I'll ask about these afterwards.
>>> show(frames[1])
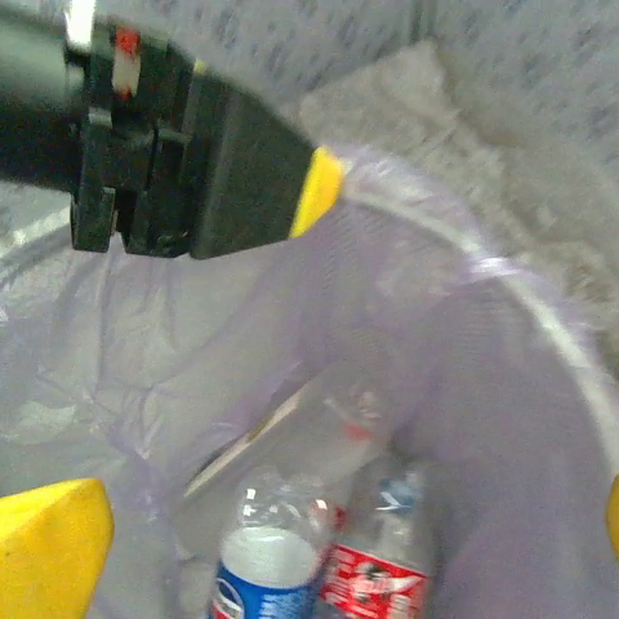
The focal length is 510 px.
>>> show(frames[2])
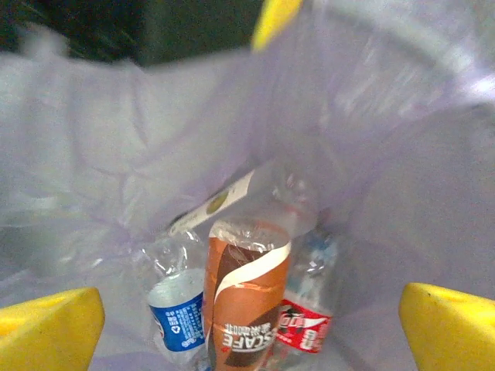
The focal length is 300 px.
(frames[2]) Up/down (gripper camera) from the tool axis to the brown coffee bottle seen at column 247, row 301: down
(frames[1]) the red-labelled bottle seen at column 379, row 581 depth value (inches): 11
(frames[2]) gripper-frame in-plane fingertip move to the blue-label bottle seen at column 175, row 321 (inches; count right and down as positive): -2, +5
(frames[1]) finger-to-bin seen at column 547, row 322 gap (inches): 5
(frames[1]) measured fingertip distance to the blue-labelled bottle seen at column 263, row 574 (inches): 8
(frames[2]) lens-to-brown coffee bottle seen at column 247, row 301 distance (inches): 8
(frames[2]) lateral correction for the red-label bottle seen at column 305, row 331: right
